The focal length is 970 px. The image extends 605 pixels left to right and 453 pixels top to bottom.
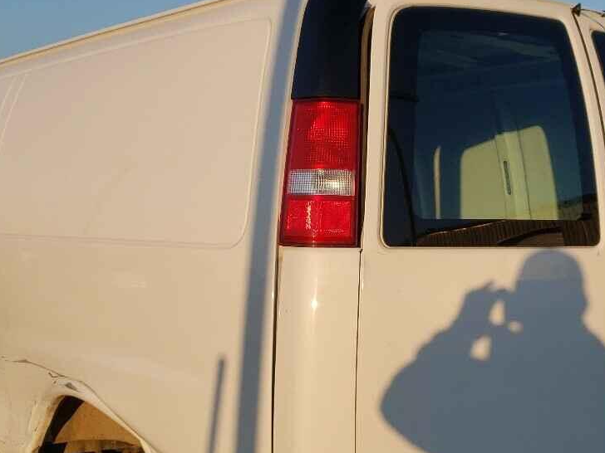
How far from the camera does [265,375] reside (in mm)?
2521

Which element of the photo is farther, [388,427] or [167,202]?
[167,202]

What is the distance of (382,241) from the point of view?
8.39 feet

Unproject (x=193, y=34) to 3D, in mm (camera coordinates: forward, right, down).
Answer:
(3138, -349, -609)

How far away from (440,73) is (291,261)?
0.76m

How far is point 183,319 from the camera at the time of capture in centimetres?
281

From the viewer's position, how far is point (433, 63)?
2818mm

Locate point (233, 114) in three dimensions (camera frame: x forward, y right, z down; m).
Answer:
(2.83, -0.20, -0.32)

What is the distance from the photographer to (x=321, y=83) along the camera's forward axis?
8.56ft

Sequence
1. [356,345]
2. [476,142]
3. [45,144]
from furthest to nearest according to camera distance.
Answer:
[45,144] → [476,142] → [356,345]

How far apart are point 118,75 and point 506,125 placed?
4.42 ft

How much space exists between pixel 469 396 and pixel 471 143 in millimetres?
772

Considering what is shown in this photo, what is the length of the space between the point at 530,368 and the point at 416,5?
1.09 metres

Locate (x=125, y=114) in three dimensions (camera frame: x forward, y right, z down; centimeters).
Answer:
(330, -60, -37)

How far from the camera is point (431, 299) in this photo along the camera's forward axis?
2.61 metres

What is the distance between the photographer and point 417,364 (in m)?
2.58

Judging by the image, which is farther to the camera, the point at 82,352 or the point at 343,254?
the point at 82,352

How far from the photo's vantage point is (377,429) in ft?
8.21

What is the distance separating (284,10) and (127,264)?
3.02ft

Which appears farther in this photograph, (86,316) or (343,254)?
(86,316)

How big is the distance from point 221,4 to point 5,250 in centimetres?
136

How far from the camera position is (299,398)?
8.00ft

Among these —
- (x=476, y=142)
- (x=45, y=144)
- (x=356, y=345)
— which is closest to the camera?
(x=356, y=345)
